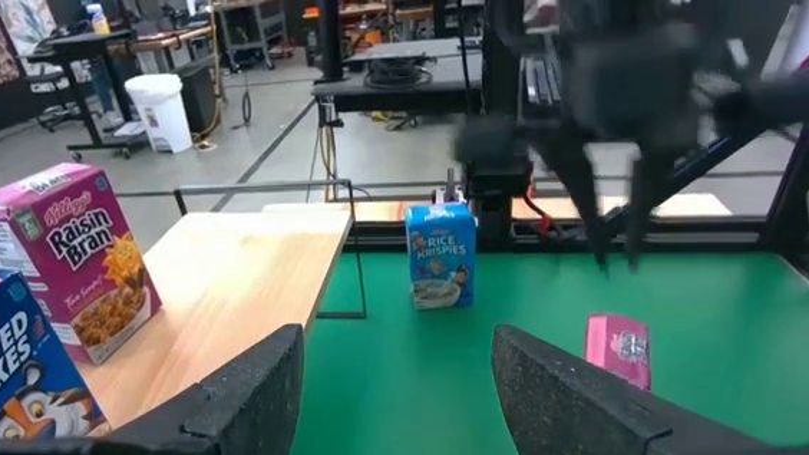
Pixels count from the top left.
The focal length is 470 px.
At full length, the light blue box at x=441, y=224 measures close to 4.9 inches.
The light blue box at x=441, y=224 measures 2.9 inches across.
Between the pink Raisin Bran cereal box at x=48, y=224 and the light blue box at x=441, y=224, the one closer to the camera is the pink Raisin Bran cereal box.
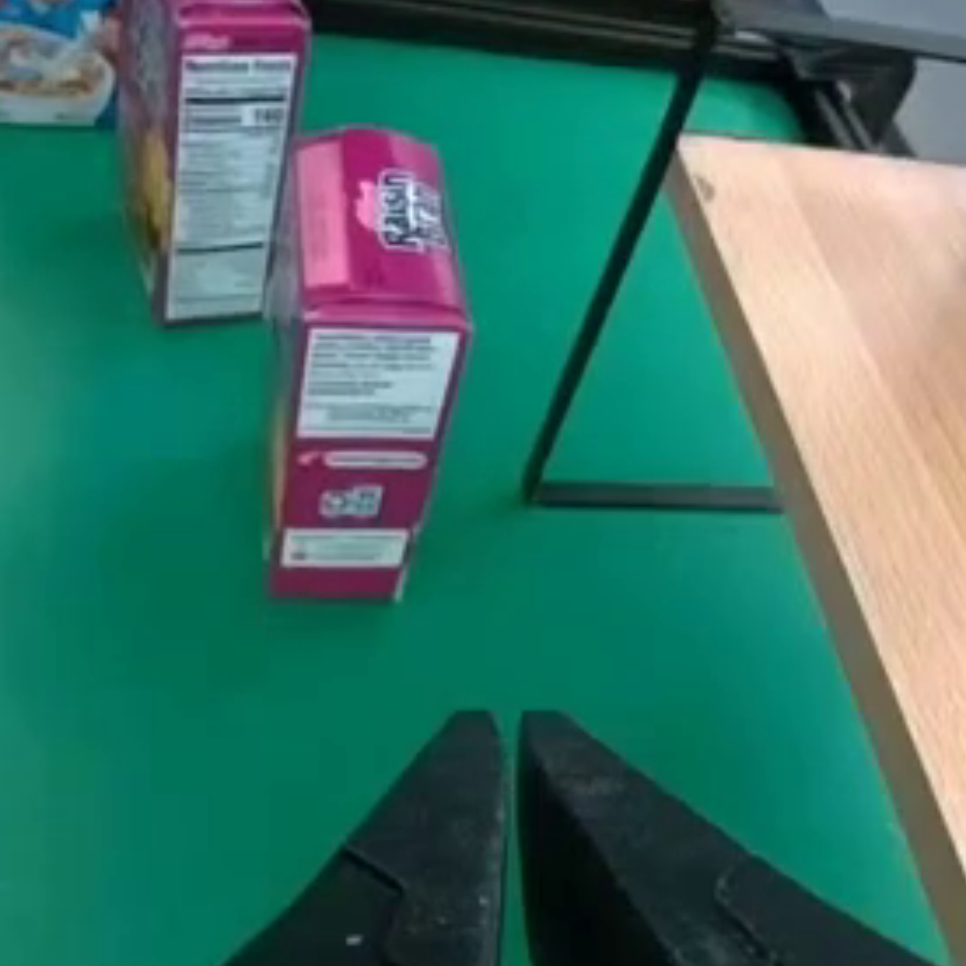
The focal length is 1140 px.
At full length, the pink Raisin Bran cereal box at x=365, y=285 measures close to 5.4 inches.
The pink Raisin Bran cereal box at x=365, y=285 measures 1.8 inches across.
